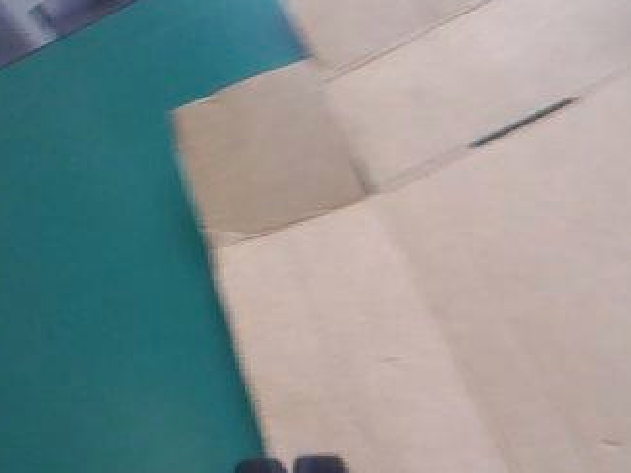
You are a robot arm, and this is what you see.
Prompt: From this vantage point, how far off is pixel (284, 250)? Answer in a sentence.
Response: The scene depth at pixel (284, 250) is 517 mm.

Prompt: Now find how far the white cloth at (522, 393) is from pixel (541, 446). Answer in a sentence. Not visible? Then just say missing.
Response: missing

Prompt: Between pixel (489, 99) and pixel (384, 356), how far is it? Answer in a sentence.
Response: The estimated distance from pixel (489, 99) to pixel (384, 356) is 164 mm.

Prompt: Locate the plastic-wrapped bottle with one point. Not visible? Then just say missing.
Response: missing

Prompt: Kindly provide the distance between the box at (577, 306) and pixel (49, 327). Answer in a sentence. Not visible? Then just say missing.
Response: A string stretched from the box at (577, 306) to pixel (49, 327) would measure 297 mm.

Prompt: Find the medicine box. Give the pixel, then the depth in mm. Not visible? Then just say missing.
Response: missing

